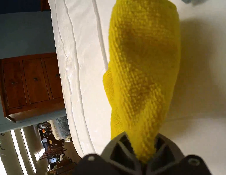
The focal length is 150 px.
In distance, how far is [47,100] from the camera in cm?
156.1

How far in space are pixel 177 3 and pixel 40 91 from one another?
1656 mm

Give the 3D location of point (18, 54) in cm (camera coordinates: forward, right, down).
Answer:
(199.8, -130.3, -45.0)

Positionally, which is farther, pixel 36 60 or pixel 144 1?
pixel 36 60

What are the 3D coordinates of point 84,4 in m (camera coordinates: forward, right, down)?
(0.365, -0.075, -0.210)

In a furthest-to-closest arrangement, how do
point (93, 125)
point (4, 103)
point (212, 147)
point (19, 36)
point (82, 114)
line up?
point (19, 36), point (4, 103), point (82, 114), point (93, 125), point (212, 147)

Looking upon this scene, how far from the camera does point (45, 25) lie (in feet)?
7.536

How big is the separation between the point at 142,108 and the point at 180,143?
0.285 ft

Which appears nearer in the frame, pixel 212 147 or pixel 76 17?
pixel 212 147

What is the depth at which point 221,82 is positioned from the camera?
94mm

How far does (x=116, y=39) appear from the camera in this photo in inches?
3.68

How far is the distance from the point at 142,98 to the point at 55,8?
90.3cm

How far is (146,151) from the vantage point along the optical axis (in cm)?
8.2

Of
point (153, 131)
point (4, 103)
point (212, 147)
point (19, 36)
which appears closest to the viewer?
point (153, 131)

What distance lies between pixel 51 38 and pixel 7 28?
0.682m

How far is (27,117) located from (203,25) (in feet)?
6.418

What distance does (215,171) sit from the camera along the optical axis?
10.8 cm

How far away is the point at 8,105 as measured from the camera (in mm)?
1407

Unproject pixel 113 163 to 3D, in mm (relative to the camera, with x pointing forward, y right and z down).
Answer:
(73, -1, 39)

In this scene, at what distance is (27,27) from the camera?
2.180 metres

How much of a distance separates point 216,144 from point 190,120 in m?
0.032

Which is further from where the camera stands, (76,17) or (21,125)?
(21,125)

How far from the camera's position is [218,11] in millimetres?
88
